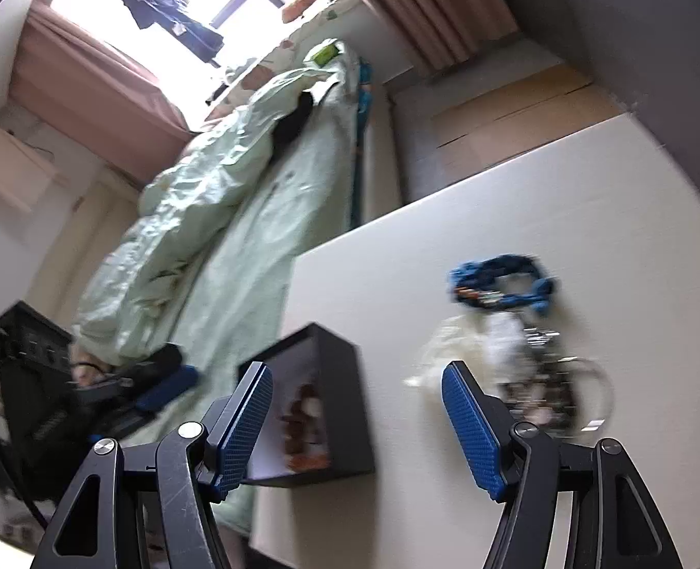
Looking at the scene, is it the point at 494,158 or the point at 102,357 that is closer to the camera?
the point at 494,158

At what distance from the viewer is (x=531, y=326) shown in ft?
0.615

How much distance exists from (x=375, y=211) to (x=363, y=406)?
0.551 meters

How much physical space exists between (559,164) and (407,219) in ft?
0.536

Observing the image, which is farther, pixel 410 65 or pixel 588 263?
pixel 410 65

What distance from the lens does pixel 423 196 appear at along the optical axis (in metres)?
1.009

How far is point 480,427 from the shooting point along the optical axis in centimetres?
7.7

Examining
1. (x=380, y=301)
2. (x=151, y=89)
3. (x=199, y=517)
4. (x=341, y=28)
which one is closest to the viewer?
(x=199, y=517)

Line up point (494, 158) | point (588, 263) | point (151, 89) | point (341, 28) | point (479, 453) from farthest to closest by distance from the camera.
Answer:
point (151, 89), point (341, 28), point (494, 158), point (588, 263), point (479, 453)

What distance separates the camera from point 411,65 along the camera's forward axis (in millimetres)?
1370

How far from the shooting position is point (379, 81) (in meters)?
1.406

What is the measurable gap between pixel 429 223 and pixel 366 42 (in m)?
1.534

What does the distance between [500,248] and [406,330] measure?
0.102 m

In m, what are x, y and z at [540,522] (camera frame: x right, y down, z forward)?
(0.038, 0.047, 0.041)

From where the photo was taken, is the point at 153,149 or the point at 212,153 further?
the point at 153,149

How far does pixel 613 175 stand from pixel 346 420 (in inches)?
11.34

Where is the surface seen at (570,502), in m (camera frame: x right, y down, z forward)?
(0.125, 0.124, 0.114)

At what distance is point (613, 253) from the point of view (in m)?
0.163

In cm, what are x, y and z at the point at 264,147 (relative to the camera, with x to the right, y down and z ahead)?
(-20.9, -33.2, 70.3)

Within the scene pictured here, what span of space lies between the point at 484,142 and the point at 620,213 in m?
0.912

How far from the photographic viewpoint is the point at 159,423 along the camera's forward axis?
0.486m

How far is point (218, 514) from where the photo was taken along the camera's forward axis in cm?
27.3

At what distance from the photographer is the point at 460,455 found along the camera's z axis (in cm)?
17.8
